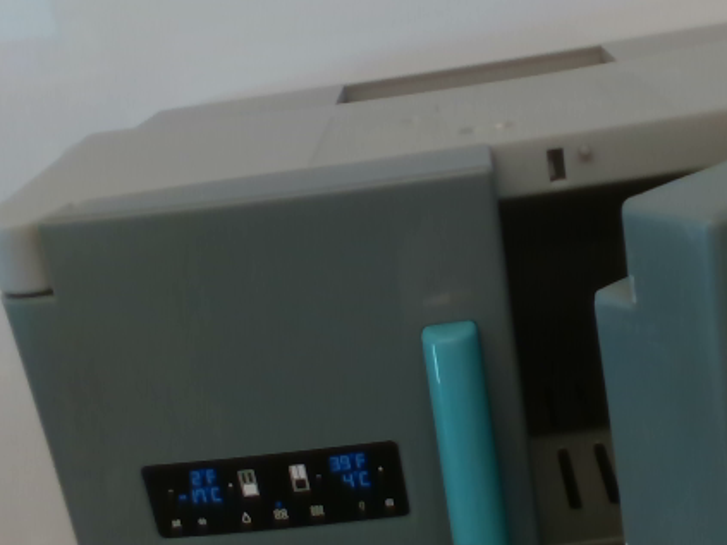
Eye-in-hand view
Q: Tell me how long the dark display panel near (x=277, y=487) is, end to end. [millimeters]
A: 79 mm
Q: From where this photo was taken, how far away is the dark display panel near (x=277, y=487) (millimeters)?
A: 327 mm
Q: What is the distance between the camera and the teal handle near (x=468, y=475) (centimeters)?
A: 31.2 cm
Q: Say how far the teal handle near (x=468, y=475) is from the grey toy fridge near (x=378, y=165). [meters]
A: 0.096 m
